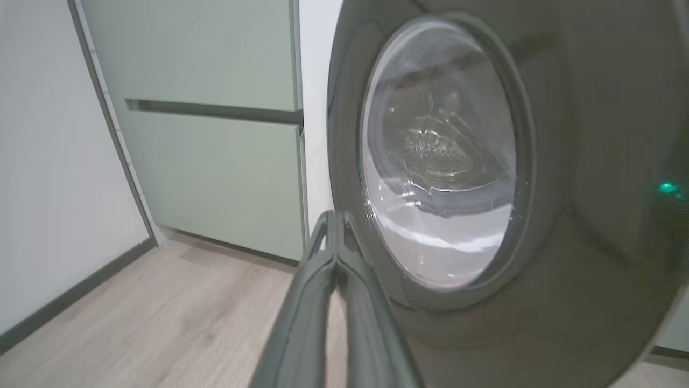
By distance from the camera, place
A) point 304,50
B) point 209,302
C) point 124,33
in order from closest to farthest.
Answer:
1. point 304,50
2. point 124,33
3. point 209,302

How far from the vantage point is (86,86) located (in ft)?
2.15

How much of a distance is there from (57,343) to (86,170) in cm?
44.4

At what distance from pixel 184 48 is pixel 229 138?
20.6 centimetres

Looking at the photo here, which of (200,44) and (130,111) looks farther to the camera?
(130,111)

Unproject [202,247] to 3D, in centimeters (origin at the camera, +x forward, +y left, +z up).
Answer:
(96.9, 51.2, -22.2)

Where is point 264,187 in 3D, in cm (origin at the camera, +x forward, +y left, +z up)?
(66.6, 19.4, -0.2)

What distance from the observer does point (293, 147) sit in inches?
22.97

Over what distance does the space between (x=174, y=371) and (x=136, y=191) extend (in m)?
0.56

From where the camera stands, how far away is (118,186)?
791 millimetres

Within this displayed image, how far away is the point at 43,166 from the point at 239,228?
48.7 cm

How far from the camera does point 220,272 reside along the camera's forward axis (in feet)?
2.80

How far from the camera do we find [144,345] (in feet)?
2.08

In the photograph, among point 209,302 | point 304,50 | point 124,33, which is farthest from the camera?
point 209,302

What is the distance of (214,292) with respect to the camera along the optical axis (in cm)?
78.2

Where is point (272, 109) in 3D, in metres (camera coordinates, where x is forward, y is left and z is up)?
(0.565, 0.149, 0.163)

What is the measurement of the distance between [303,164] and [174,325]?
549 mm

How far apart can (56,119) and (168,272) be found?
0.52 m

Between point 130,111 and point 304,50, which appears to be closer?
point 304,50

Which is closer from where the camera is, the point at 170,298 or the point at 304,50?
the point at 304,50

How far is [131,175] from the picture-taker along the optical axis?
2.687ft

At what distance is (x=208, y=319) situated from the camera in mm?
702

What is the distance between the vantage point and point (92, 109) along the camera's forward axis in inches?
26.77
